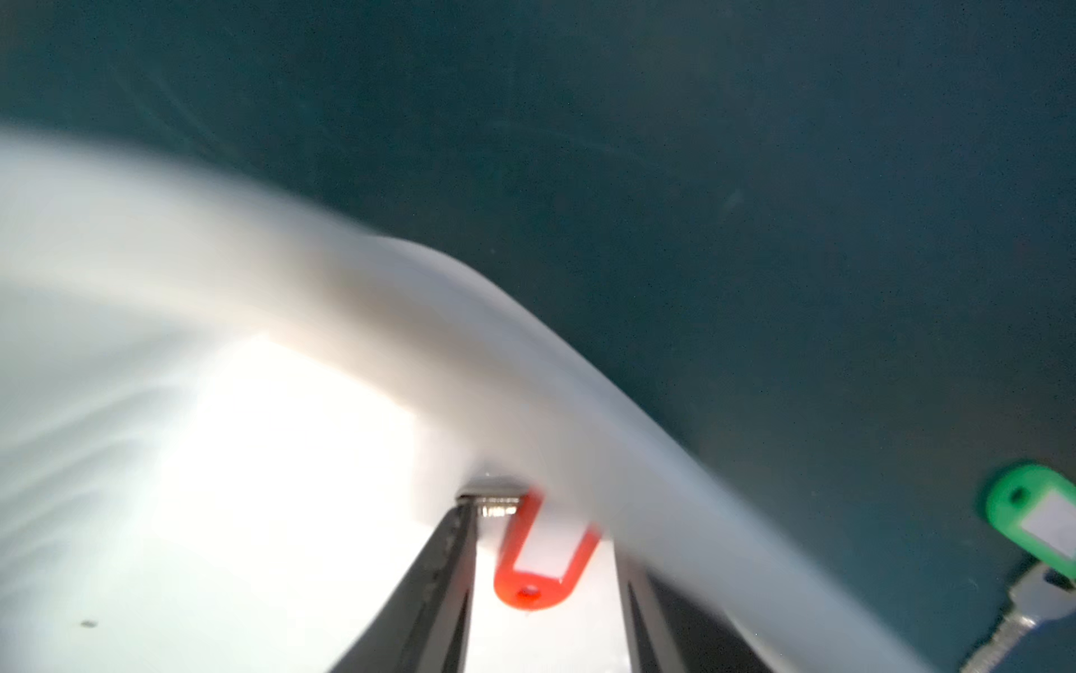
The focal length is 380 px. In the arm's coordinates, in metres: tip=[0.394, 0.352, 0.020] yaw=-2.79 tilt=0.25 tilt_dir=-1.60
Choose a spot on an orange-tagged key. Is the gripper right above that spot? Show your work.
Orange-tagged key: at (544, 562)
Going straight down, the gripper lands at: (537, 543)
Gap right in the image ≈ 0.002 m
Gap up in the image ≈ -0.003 m
Image right, in the arm's axes = (cos(yaw), sin(yaw)) = (cos(-2.79), sin(-2.79)) = (-0.939, -0.344)
Image up, in the arm's axes = (-sin(yaw), cos(yaw)) = (0.344, -0.939)
Move = gap right × image right + gap up × image up = 0.002 × (-0.939, -0.344) + (-0.003) × (0.344, -0.939) = (-0.003, 0.002) m
Goal = tip + move = (0.394, 0.352) + (-0.003, 0.002) = (0.391, 0.354) m
Length of the move = √((-0.003)² + 0.002²) = 0.004 m
Lined up (within 0.02 m)? 0.004 < 0.02, so yes
